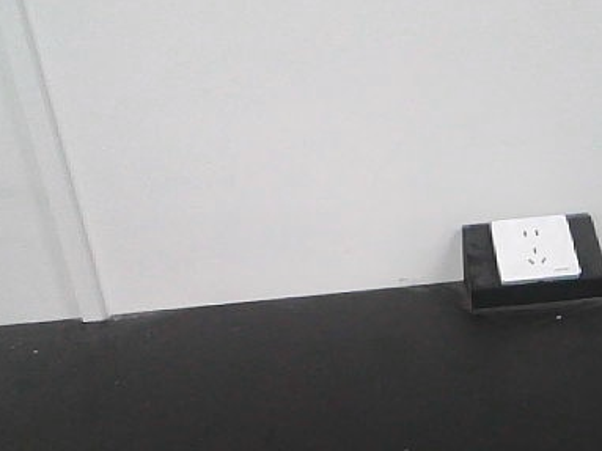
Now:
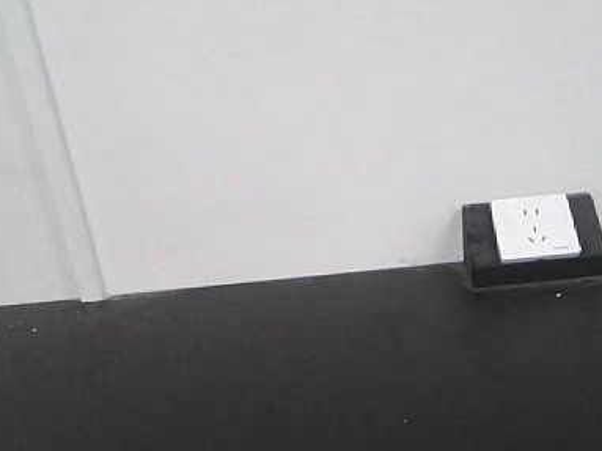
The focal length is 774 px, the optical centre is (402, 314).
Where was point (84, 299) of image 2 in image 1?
[85, 319]
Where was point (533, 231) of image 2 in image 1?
[533, 253]
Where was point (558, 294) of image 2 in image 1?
[558, 316]
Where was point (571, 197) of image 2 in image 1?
[571, 218]
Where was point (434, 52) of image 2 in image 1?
[434, 74]
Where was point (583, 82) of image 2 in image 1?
[583, 104]
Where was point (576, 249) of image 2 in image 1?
[575, 270]
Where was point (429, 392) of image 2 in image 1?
[429, 416]
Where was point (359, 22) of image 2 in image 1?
[359, 45]
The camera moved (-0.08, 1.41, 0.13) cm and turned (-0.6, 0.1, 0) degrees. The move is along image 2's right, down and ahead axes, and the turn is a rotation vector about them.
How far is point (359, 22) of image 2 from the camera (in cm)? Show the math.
In image 1: (359, 45)
Lens distortion: small
Corrected for the turn = (359, 45) rotated by (0.6, -0.1, 0) degrees = (357, 36)
Disparity in y = 36 - 22 = 14 px
Pixels from centre = 36 - 314 = -278 px
Depth = (focal length × move down - pixels from centre × move ahead) / disparity = (774 × 1.41 - (-278) × 0.13) / 14 = (1091.34 - (-36.14)) / 14 = 1127.48 / 14 = 80.5 cm
